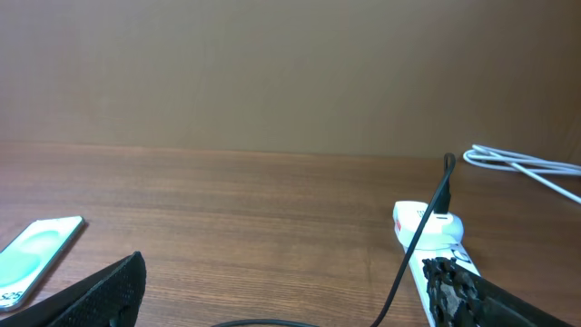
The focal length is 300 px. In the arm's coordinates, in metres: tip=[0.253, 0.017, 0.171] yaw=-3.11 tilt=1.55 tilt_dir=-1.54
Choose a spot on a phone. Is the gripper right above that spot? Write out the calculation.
Phone: at (33, 256)
Where the gripper would land: below the picture
Gap right in the picture ≈ -0.300 m
Gap up in the picture ≈ 0.191 m
Picture right, in the arm's axes = (cos(yaw), sin(yaw)) = (cos(-3.11), sin(-3.11)) = (-1.000, -0.032)
Picture up, in the arm's axes = (-sin(yaw), cos(yaw)) = (0.032, -1.000)
Move = gap right × picture right + gap up × picture up = -0.300 × (-1.000, -0.032) + 0.191 × (0.032, -1.000) = (0.306, -0.181) m
New position = tip + move = (0.253, 0.017) + (0.306, -0.181) = (0.559, -0.164) m
Length of the move = √(0.306² + (-0.181)²) = 0.356 m
Lined up (within 0.02 m)? 0.356 ≥ 0.02, so no
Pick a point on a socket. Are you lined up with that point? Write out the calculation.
Socket: at (434, 233)
Where the gripper would land: below the picture
Gap right in the picture ≈ 0.162 m
Gap up in the picture ≈ 0.186 m
Picture right, in the arm's axes = (cos(yaw), sin(yaw)) = (cos(-3.11), sin(-3.11)) = (-1.000, -0.032)
Picture up, in the arm's axes = (-sin(yaw), cos(yaw)) = (0.032, -1.000)
Move = gap right × picture right + gap up × picture up = 0.162 × (-1.000, -0.032) + 0.186 × (0.032, -1.000) = (-0.156, -0.191) m
New position = tip + move = (0.253, 0.017) + (-0.156, -0.191) = (0.097, -0.174) m
Length of the move = √((-0.156)² + (-0.191)²) = 0.247 m
Lined up (within 0.02 m)? 0.247 ≥ 0.02, so no
